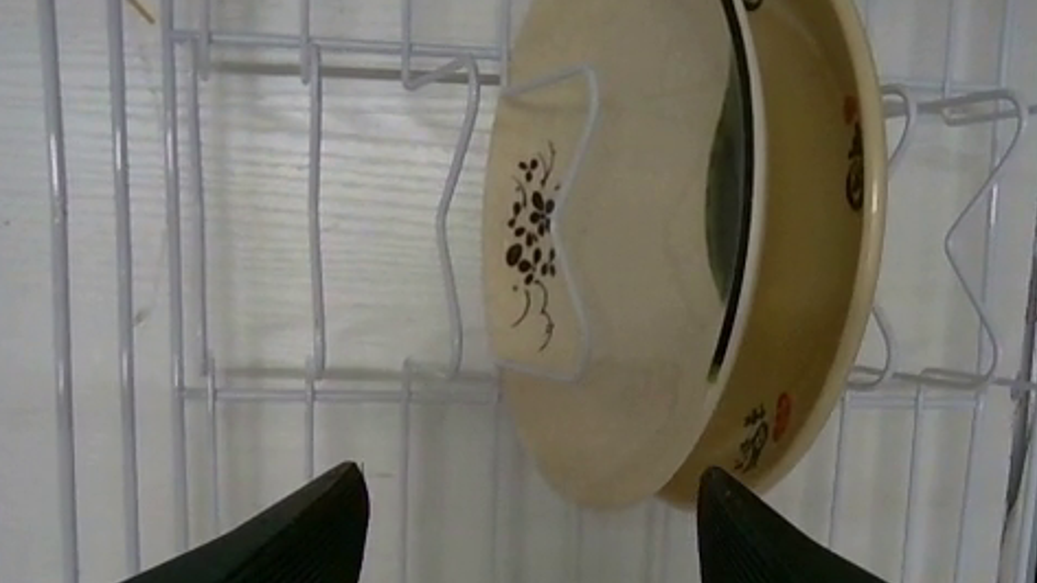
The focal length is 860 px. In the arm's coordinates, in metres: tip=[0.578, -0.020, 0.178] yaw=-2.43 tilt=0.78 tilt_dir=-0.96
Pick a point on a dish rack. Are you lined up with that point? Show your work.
Dish rack: at (257, 60)
Where the gripper would land if it went straight down: (509, 396)
Offset right in the picture ~ -0.083 m
Offset up in the picture ~ 0.109 m
Picture right, in the arm's axes = (cos(yaw), sin(yaw)) = (cos(-2.43), sin(-2.43)) = (-0.757, -0.653)
Picture up, in the arm's axes = (-sin(yaw), cos(yaw)) = (0.653, -0.757)
Move = offset right * picture right + offset up * picture up = -0.083 * (-0.757, -0.653) + 0.109 * (0.653, -0.757) = (0.134, -0.028) m
Target = tip + move = (0.578, -0.020) + (0.134, -0.028) = (0.712, -0.048) m
Distance to move = sqrt(0.134**2 + (-0.028)**2) = 0.137 m
Lined up (within 0.02 m)? 0.137 >= 0.02, so no
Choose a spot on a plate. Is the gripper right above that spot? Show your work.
Plate: at (827, 158)
Where the gripper would land if it went straight down: (509, 396)
Offset right in the picture ~ 0.066 m
Offset up in the picture ~ 0.062 m
Picture right, in the arm's axes = (cos(yaw), sin(yaw)) = (cos(-2.43), sin(-2.43)) = (-0.757, -0.653)
Picture up, in the arm's axes = (-sin(yaw), cos(yaw)) = (0.653, -0.757)
Move = offset right * picture right + offset up * picture up = 0.066 * (-0.757, -0.653) + 0.062 * (0.653, -0.757) = (-0.009, -0.090) m
Target = tip + move = (0.578, -0.020) + (-0.009, -0.090) = (0.569, -0.110) m
Distance to move = sqrt((-0.009)**2 + (-0.090)**2) = 0.090 m
Lined up (within 0.02 m)? 0.090 >= 0.02, so no
